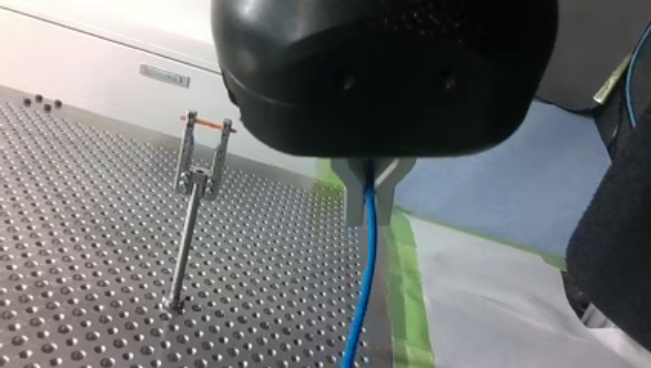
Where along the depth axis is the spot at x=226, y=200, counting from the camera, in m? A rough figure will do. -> 0.61 m
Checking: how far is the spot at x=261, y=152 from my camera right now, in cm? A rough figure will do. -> 122 cm
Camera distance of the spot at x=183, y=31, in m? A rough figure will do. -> 1.33 m
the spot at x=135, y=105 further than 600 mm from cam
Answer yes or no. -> Yes
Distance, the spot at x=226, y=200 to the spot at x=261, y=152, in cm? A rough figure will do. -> 62 cm
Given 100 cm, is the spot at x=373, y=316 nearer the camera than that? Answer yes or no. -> Yes
